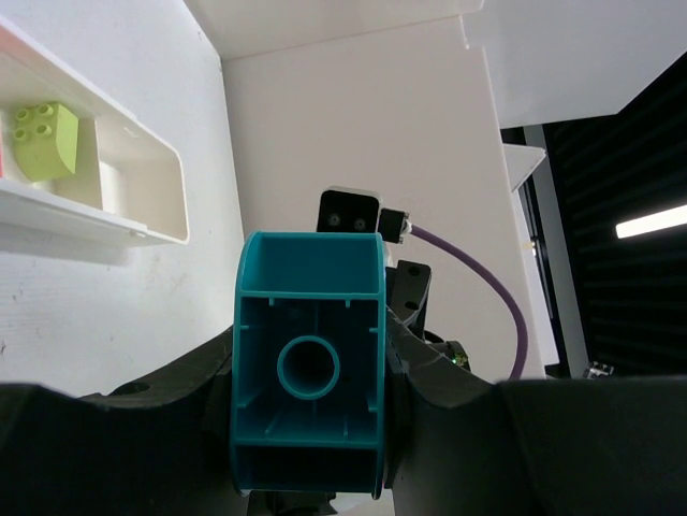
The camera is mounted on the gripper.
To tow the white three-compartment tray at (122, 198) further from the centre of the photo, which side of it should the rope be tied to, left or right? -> left
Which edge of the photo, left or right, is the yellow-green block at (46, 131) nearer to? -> left
